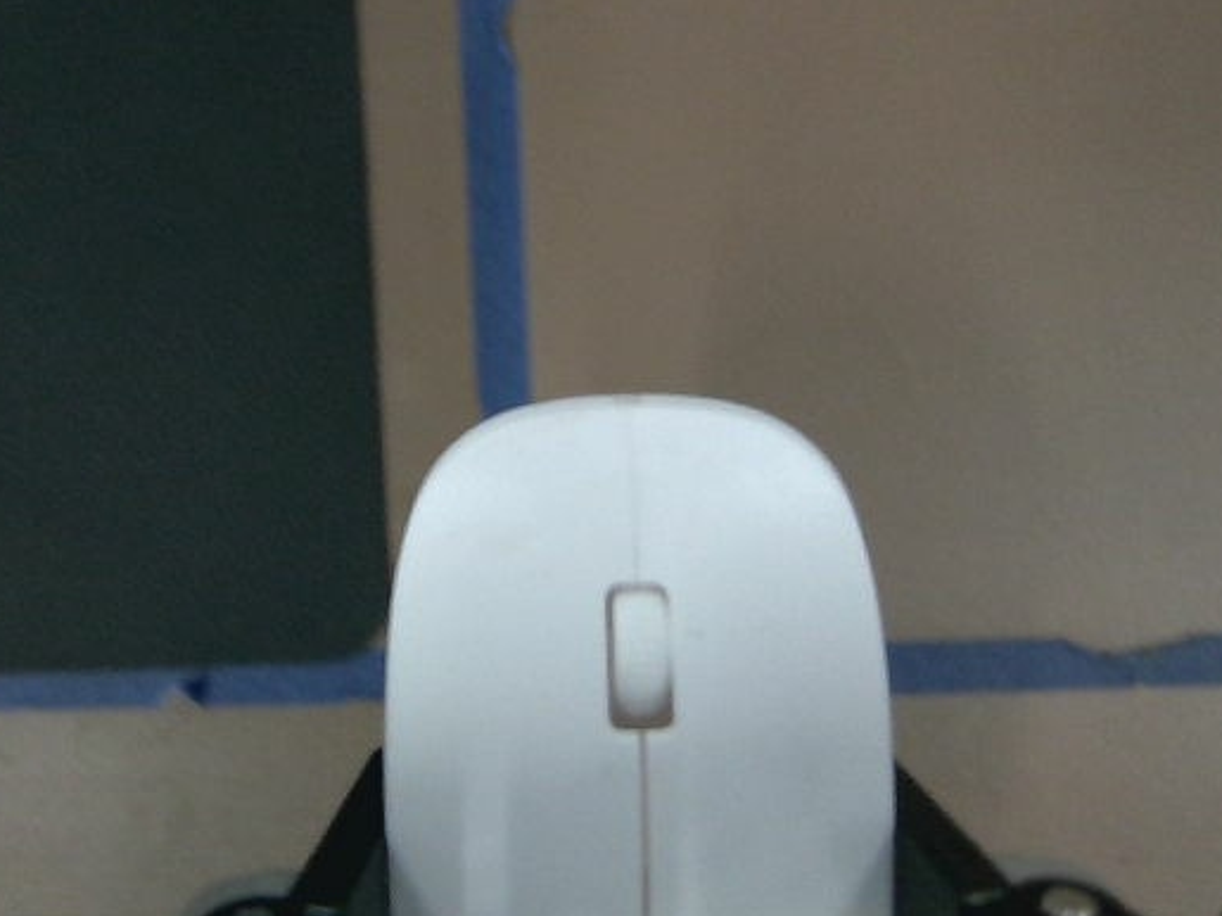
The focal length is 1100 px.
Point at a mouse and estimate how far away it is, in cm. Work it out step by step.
Pixel: (639, 762)
Opposite edges: (387, 678), (886, 678)
Size in pixels = 886 - 387 = 499 px
Physical size: about 5.8 cm
Depth = focal length * physical size / size in pixels = 1100 * 5.8 / 499 = 12.8 cm
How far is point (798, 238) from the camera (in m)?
0.198
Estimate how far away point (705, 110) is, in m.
0.195
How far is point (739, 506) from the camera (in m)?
0.130
